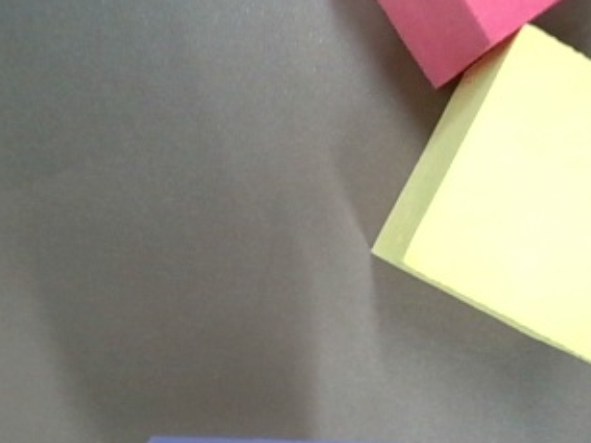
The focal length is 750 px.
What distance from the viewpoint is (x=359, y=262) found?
0.235 metres

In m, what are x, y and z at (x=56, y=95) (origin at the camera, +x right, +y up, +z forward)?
(-0.072, 0.038, 0.232)

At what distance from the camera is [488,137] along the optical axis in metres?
0.178

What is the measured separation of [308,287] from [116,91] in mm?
84

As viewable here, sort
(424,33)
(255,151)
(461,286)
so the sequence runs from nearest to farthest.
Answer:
(461,286) < (424,33) < (255,151)

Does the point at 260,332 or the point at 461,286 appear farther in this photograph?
the point at 260,332

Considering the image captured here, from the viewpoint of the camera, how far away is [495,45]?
7.72 inches

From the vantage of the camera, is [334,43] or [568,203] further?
[334,43]

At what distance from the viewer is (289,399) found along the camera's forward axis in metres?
0.235

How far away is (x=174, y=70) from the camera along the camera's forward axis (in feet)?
0.766

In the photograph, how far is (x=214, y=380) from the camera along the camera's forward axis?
0.768 feet

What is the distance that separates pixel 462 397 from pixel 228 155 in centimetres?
10.7

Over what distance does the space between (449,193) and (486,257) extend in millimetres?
18

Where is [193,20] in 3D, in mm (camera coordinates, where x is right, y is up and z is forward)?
(-31, 60, 233)

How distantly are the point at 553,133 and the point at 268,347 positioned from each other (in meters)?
0.108

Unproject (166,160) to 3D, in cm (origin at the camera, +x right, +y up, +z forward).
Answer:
(-3.9, 1.8, 23.3)

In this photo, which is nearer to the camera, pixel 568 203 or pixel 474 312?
pixel 568 203

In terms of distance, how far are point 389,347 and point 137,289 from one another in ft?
0.268

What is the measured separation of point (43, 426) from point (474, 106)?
0.162 m

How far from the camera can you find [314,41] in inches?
9.24

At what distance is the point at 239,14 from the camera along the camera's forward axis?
234 millimetres

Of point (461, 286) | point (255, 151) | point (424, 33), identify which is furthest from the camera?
point (255, 151)

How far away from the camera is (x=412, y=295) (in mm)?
236
